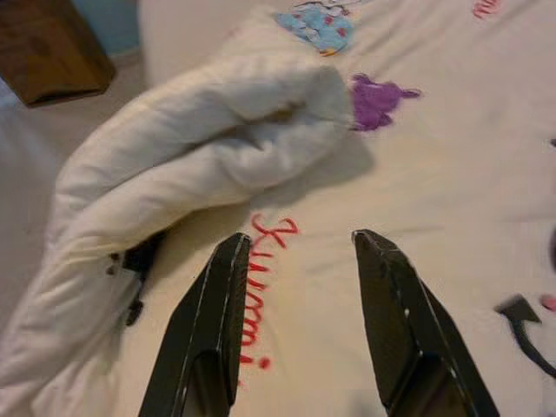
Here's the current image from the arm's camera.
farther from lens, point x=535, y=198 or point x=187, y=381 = point x=535, y=198
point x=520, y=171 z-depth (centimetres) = 30
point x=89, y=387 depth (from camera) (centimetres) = 25
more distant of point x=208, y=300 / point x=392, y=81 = point x=392, y=81
